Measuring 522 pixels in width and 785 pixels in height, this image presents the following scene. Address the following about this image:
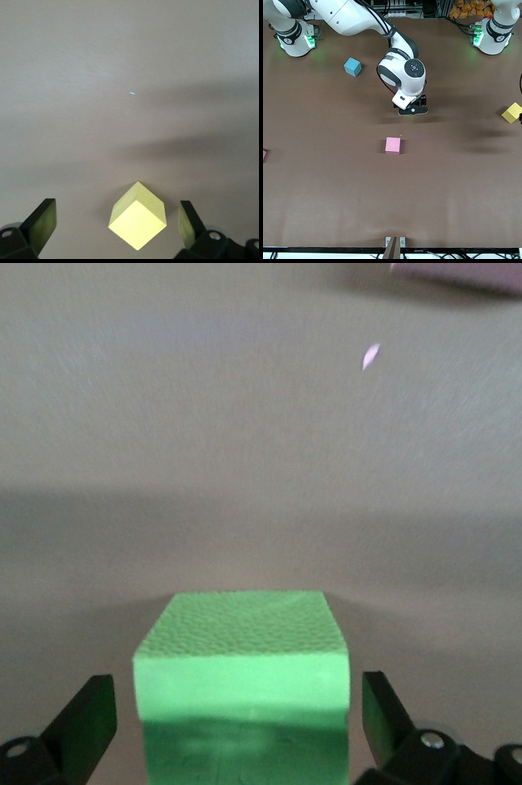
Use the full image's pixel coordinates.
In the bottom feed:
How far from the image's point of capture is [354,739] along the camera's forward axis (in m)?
0.189

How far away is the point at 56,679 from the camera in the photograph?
0.608 feet

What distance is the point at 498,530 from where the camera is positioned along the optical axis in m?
0.170

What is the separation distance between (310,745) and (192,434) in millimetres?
116

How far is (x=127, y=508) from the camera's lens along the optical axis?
6.78 inches

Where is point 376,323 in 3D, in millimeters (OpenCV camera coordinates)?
(44, -76, 158)

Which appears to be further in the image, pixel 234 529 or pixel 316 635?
pixel 234 529

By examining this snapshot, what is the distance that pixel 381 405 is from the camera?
0.163 metres

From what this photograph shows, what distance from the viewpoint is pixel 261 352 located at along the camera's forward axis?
0.528 feet

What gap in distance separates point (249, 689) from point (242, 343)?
123 mm

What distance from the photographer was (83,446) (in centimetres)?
16.8

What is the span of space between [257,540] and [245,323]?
84mm

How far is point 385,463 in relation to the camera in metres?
0.167

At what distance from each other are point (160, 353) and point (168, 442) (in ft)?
0.110

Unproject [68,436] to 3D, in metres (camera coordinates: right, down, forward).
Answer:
(-0.077, -0.035, 0.168)

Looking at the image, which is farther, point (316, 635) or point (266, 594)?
point (266, 594)
